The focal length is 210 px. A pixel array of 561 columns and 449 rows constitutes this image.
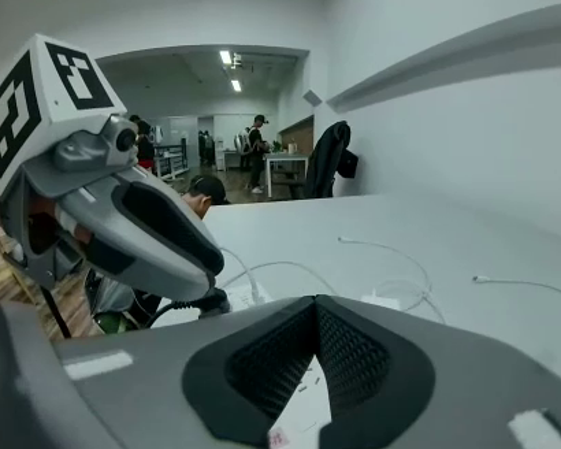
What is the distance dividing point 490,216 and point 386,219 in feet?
1.426

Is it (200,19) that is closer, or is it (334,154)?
(334,154)

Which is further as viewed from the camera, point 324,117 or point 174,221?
point 324,117

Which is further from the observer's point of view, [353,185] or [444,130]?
[353,185]

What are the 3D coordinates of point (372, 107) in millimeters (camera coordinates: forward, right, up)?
(1467, 775, 1008)

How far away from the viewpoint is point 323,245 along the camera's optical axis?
18.29 inches

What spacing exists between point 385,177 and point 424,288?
1.352 meters

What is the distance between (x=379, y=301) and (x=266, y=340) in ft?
0.716

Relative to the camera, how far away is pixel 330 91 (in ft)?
6.728

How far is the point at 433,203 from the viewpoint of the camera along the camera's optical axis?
72.0cm

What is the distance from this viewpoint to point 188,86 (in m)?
4.818

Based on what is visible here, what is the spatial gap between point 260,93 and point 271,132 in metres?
1.116

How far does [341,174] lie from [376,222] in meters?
1.400

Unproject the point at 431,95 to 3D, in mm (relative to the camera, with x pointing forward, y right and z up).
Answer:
(823, 844, 730)

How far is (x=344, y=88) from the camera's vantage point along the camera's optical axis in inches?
65.85

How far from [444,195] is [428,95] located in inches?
23.87

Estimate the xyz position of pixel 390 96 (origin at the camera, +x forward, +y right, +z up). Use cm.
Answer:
(120.0, 79.9, 95.2)

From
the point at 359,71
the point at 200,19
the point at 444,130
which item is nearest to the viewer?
the point at 444,130

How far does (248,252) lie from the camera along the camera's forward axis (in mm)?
451

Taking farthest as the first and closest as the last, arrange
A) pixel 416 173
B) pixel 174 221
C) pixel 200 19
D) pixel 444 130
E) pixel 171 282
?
pixel 200 19 > pixel 416 173 > pixel 444 130 > pixel 174 221 > pixel 171 282

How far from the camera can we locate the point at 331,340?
90 mm

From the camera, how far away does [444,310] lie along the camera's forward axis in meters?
0.235

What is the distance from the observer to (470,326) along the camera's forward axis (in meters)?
0.194
